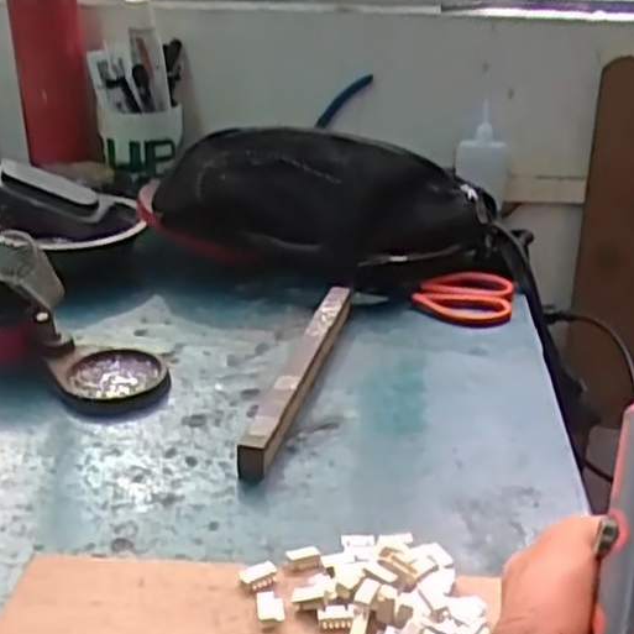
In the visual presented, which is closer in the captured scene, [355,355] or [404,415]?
[404,415]

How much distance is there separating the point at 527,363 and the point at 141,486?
26.3 centimetres

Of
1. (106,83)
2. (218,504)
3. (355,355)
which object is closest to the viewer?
(218,504)

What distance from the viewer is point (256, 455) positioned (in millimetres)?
463

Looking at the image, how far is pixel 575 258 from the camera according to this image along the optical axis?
0.85m

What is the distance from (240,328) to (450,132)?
15.51 inches

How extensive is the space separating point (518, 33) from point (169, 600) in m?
0.57

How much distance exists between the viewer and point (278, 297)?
0.65 meters

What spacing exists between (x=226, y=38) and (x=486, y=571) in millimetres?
469

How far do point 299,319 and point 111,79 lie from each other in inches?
10.87

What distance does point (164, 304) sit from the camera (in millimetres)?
639

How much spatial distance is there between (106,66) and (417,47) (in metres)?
0.26

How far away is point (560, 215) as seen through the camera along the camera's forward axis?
2.694 ft

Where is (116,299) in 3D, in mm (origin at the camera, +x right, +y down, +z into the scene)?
(-151, -13, 657)

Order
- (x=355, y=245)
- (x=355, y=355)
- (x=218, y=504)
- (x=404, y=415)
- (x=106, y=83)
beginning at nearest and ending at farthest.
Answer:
(x=218, y=504), (x=404, y=415), (x=355, y=355), (x=355, y=245), (x=106, y=83)

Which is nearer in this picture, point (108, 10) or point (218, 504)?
point (218, 504)

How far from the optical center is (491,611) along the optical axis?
1.210 feet

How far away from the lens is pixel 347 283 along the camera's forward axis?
63.8 cm

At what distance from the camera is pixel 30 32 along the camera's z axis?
747mm

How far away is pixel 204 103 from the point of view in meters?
0.79

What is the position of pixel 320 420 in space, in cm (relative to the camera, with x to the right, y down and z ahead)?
(0.2, 6.1, 51.2)

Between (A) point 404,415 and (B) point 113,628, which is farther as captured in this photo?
(A) point 404,415

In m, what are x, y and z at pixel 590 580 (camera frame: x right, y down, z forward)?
(0.071, 0.068, 0.221)
